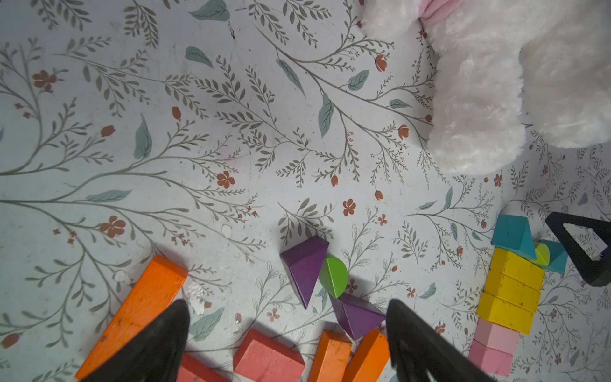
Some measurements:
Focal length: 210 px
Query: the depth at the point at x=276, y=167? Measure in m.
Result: 0.199 meters
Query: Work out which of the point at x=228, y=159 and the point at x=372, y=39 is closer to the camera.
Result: the point at x=228, y=159
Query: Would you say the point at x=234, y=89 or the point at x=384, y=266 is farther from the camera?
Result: the point at x=384, y=266
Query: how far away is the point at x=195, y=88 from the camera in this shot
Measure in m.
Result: 0.179 meters
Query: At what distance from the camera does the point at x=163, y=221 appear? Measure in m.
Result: 0.172 meters
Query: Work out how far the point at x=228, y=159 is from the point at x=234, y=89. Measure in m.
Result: 0.058 meters
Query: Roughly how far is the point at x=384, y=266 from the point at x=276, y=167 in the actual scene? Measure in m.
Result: 0.155 meters
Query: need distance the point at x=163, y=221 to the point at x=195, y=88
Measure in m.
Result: 0.106 meters
